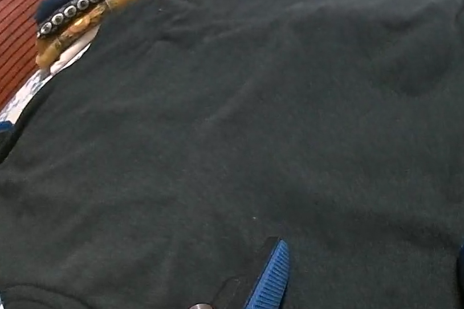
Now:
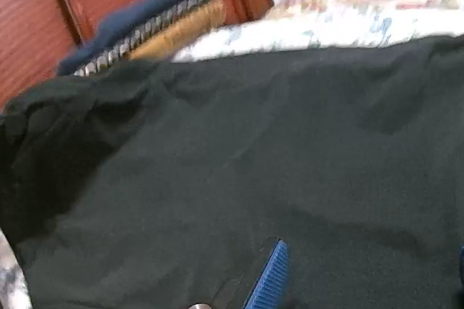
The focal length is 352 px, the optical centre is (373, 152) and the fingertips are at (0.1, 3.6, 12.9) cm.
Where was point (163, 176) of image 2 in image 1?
[142, 132]
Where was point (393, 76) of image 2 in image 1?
[415, 30]
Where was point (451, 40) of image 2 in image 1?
out of view
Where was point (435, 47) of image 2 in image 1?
out of view
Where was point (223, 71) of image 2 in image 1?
[216, 11]
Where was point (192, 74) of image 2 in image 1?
[180, 12]
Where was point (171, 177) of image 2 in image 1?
[152, 134]
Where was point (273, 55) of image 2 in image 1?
out of view
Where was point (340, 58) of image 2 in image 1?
[352, 4]
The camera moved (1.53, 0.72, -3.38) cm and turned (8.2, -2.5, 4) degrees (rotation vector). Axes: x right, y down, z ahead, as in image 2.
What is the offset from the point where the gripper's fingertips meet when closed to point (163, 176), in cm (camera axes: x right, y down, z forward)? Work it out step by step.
Match in image 1: (142, 132)
Lens distortion: too large to triangulate
Depth ≈ 20.6 cm
Right of the camera ≈ -14.1 cm
Down from the camera ≈ 1.6 cm
From the fingertips = (right, down, depth) − fingertips = (-14.1, 1.6, 20.6) − (0.1, 3.6, 12.9) = (-14.2, -2.0, 7.7) cm
Between the fingers? no
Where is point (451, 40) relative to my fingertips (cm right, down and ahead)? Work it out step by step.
Match in image 1: out of view, so can't triangulate
Depth ≈ 24.8 cm
Right of the camera ≈ 5.8 cm
Down from the camera ≈ -8.4 cm
From the fingertips = (right, down, depth) − fingertips = (5.8, -8.4, 24.8) − (0.1, 3.6, 12.9) = (5.7, -12.0, 11.9) cm
Between the fingers? no
